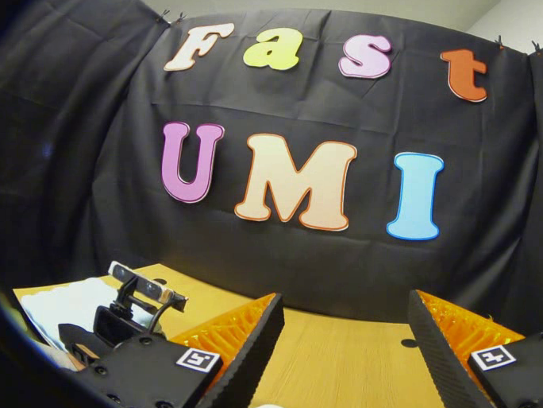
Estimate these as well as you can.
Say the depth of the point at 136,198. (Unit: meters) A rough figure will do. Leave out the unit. 1.05
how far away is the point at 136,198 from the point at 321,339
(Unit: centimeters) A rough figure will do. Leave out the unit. 96
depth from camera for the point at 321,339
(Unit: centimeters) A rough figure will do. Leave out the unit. 67
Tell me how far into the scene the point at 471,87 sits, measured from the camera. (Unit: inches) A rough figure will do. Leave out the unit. 27
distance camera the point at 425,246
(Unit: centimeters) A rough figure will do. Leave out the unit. 71
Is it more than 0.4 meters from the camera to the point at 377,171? yes
